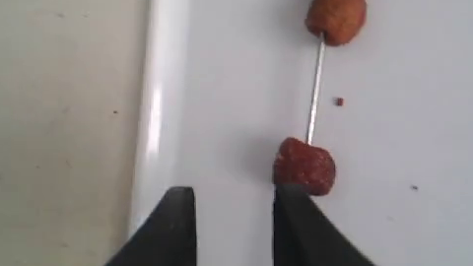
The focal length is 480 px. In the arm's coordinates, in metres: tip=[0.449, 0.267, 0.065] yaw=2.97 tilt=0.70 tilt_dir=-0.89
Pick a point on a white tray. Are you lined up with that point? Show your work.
White tray: at (440, 80)
Where the gripper would land if it went straight down: (345, 188)
Offset right in the picture ≈ 0.035 m
Offset up in the picture ≈ 0.042 m
Picture right, in the arm's axes = (cos(yaw), sin(yaw)) = (cos(2.97), sin(2.97)) = (-0.985, 0.171)
Picture up, in the arm's axes = (-sin(yaw), cos(yaw)) = (-0.171, -0.985)
Move = offset right · picture right + offset up · picture up = 0.035 · (-0.985, 0.171) + 0.042 · (-0.171, -0.985) = (-0.042, -0.035) m
Target = tip + move = (0.449, 0.267) + (-0.042, -0.035) = (0.407, 0.232) m
Distance to move = √((-0.042)² + (-0.035)²) = 0.055 m
Lined up (within 0.02 m)? 0.055 ≥ 0.02, so no
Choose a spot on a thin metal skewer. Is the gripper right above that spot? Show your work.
Thin metal skewer: at (315, 96)
Where the gripper would land if it went straight down: (345, 188)
Offset right in the picture ≈ -0.012 m
Offset up in the picture ≈ 0.036 m
Picture right, in the arm's axes = (cos(yaw), sin(yaw)) = (cos(2.97), sin(2.97)) = (-0.985, 0.171)
Picture up, in the arm's axes = (-sin(yaw), cos(yaw)) = (-0.171, -0.985)
Move = offset right · picture right + offset up · picture up = -0.012 · (-0.985, 0.171) + 0.036 · (-0.171, -0.985) = (0.006, -0.038) m
Target = tip + move = (0.449, 0.267) + (0.006, -0.038) = (0.455, 0.229) m
Distance to move = √(0.006² + (-0.038)²) = 0.038 m
Lined up (within 0.02 m)? 0.038 ≥ 0.02, so no
